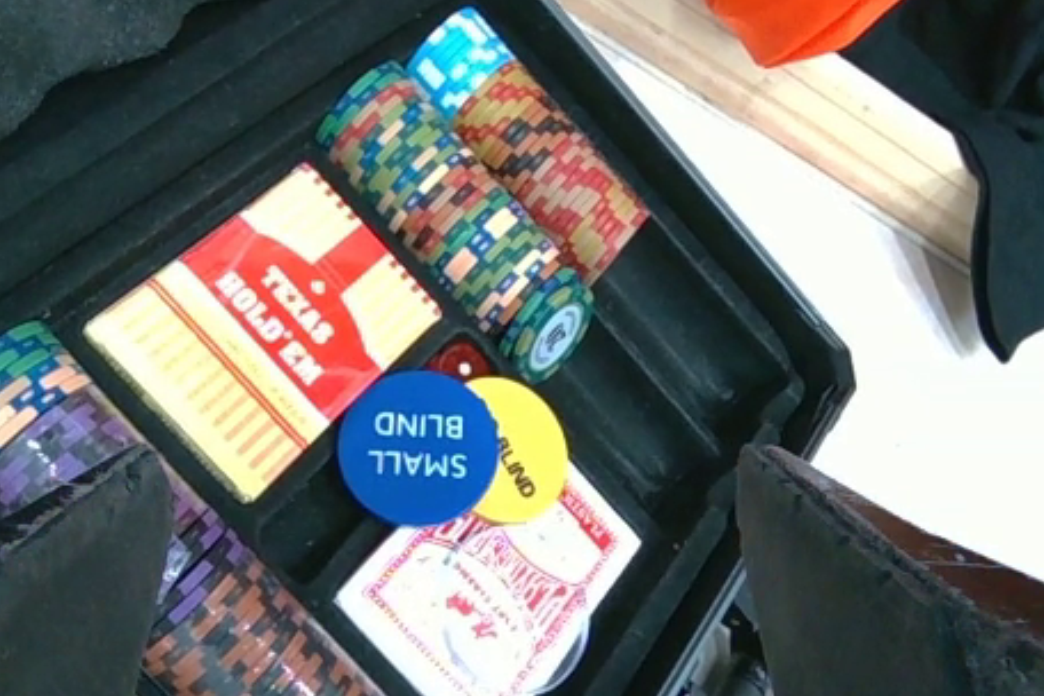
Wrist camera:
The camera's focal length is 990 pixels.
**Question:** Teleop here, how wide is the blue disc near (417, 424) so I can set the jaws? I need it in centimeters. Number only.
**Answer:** 4.7

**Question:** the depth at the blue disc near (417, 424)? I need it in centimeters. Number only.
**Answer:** 29.9

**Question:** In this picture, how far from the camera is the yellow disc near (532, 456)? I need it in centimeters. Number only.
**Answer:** 31.6

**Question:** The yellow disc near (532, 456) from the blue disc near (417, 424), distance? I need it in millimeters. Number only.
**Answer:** 41

